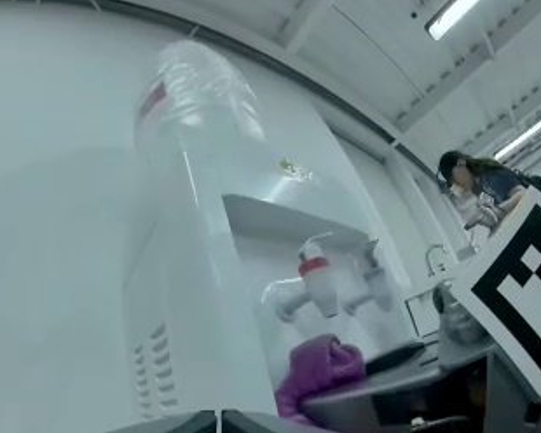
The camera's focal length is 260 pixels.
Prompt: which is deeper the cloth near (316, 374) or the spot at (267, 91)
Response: spot at (267, 91)

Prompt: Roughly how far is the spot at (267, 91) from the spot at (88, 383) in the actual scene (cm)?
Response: 180.9

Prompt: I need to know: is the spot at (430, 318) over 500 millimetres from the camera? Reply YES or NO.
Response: YES

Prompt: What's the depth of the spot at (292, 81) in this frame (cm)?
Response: 226.4

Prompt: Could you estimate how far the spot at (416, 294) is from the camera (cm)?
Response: 108.0

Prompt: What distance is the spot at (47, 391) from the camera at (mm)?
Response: 260

